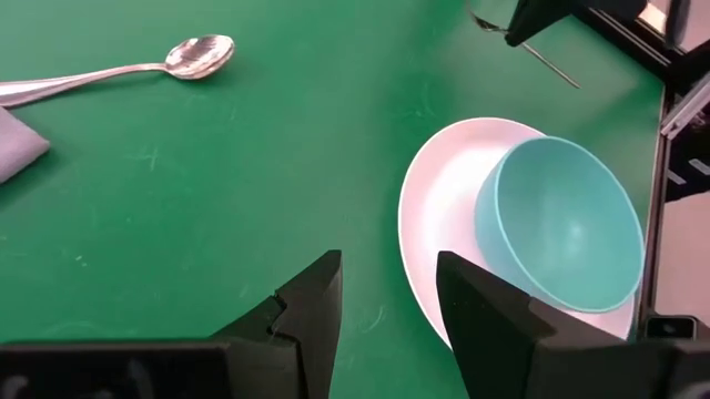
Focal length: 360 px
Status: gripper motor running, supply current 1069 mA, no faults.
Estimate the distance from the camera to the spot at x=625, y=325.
Looking through the camera, the spot at x=625, y=325 is about 34.6 cm away.

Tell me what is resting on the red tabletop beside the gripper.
The tabletop is green, not red, and a plate with a cup or bowl on it is among the things resting there.

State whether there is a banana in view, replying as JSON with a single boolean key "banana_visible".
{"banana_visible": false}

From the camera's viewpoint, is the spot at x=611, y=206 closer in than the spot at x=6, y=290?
no

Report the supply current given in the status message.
The supply current is 1069 mA.

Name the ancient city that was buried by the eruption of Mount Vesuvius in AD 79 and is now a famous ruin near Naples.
The city was Pompeii.

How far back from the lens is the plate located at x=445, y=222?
The plate located at x=445, y=222 is at a depth of 35.4 cm.

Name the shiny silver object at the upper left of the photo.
A metal spoon

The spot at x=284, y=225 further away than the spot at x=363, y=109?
no

